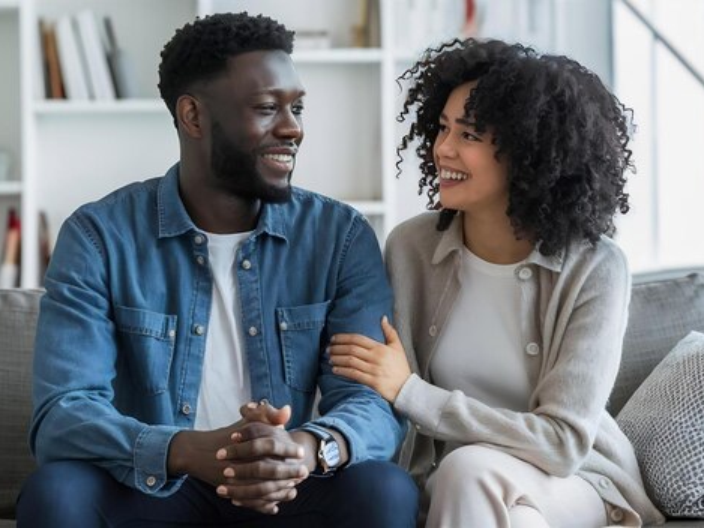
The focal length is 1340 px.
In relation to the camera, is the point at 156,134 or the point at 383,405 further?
the point at 156,134

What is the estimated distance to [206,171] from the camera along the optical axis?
7.19 feet

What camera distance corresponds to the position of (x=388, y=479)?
1838 mm

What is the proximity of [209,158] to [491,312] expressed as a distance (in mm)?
525

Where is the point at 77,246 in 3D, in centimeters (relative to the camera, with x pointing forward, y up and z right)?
(209, 3, -43)

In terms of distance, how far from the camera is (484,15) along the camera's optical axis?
452cm

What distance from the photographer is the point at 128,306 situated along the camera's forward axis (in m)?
2.09

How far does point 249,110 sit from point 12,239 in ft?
7.61

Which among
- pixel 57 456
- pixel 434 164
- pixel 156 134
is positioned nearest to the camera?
pixel 57 456

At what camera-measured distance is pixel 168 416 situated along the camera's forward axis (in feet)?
6.77

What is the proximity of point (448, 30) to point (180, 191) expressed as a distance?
2468 mm

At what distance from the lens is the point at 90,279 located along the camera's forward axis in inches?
81.3

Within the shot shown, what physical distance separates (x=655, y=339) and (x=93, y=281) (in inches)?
41.4

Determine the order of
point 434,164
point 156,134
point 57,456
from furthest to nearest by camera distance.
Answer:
point 156,134 > point 434,164 > point 57,456

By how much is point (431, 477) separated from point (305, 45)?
2.53 meters

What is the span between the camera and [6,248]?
14.0 ft

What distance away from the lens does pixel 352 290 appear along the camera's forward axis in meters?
2.14

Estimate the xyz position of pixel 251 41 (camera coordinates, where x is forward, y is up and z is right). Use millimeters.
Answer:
(2168, 360, -162)

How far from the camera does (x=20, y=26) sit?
13.8ft

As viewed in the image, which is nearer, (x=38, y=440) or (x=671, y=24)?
(x=38, y=440)

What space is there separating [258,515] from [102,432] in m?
0.27

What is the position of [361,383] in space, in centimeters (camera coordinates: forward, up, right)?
(205, -18, 1)
